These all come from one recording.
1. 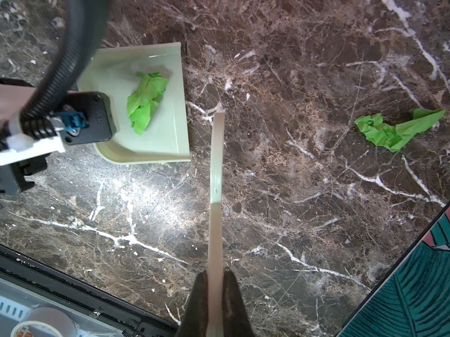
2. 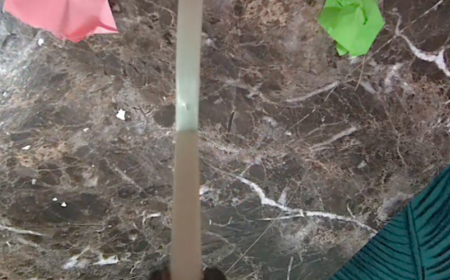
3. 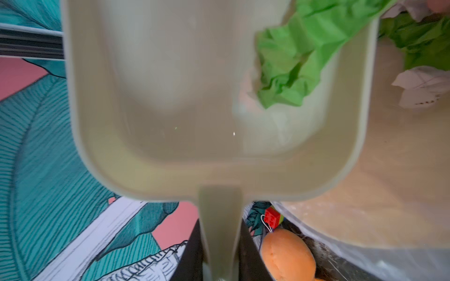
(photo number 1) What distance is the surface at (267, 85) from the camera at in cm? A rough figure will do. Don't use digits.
Twenty-seven centimetres.

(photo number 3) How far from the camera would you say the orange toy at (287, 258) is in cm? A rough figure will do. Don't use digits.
Thirty-five centimetres.

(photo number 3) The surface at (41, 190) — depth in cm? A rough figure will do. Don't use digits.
Twenty-six centimetres.

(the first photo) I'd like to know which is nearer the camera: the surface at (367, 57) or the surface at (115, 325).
The surface at (367, 57).

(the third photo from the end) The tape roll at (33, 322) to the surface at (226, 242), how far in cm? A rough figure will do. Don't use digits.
Thirty-four centimetres.

